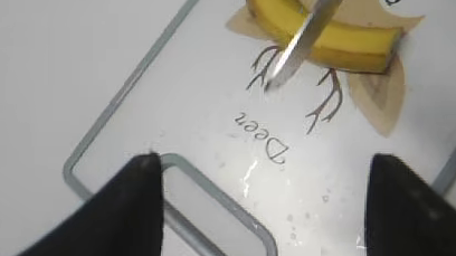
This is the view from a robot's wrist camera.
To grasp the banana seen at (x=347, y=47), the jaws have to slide right.
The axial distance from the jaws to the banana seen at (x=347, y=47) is 226 mm.
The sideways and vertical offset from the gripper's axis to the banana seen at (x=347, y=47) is 57 mm to the right and 48 mm down.
